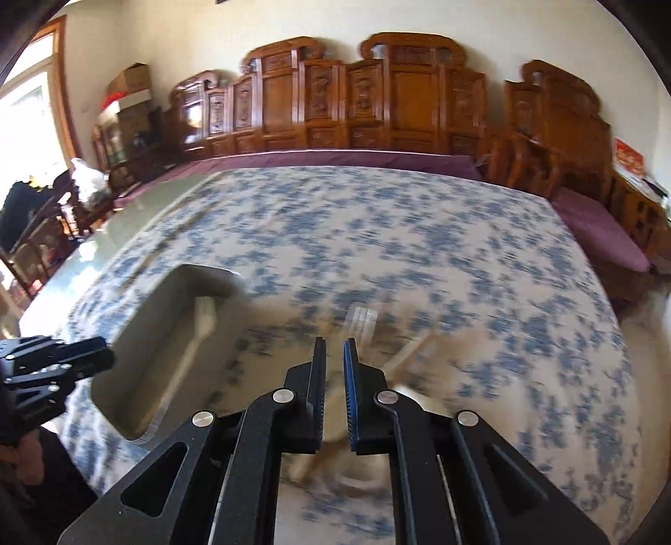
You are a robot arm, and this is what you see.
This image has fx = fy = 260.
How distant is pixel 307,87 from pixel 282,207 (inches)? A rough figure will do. approx. 41in
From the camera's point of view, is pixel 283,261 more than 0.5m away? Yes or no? no
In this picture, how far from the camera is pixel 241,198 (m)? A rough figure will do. approx. 0.55m
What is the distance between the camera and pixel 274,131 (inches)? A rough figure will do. approx. 49in
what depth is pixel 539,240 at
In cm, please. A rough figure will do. approx. 36cm
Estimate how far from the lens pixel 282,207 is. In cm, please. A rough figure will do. approx. 48cm
